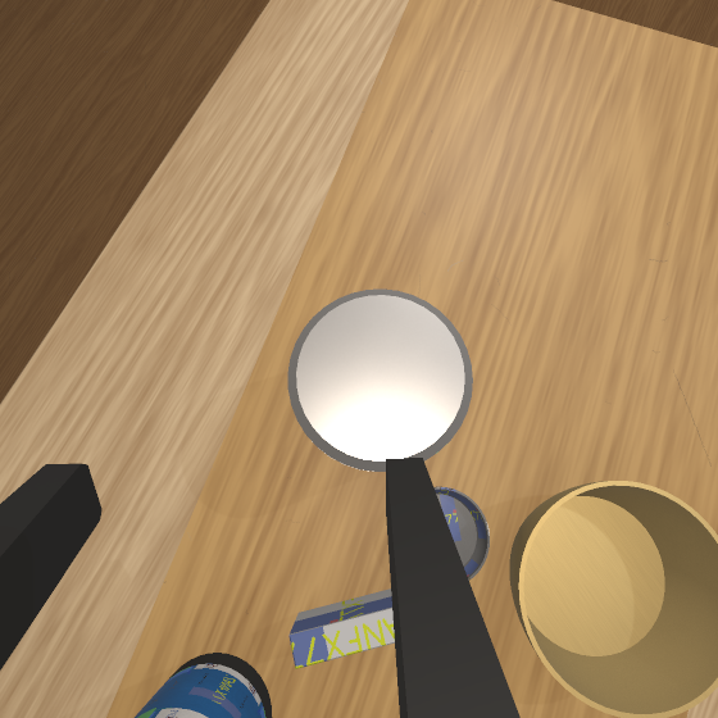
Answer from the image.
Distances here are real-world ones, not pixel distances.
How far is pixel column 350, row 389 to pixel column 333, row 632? Roughly 13.2 cm.
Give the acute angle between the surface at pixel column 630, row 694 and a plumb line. Roughly 9 degrees.
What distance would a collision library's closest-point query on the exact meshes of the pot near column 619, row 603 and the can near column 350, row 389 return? Roughly 6.3 cm.
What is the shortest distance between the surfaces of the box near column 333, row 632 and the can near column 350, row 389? Roughly 6.7 cm.
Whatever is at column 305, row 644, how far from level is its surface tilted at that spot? Roughly 0 degrees.
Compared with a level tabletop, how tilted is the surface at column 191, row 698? Roughly 90 degrees.
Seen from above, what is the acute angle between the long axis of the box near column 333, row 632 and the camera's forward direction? Roughly 79 degrees.
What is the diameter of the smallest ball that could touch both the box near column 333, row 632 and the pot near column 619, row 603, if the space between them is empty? Roughly 4.5 cm.
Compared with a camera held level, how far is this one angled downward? Roughly 78 degrees.
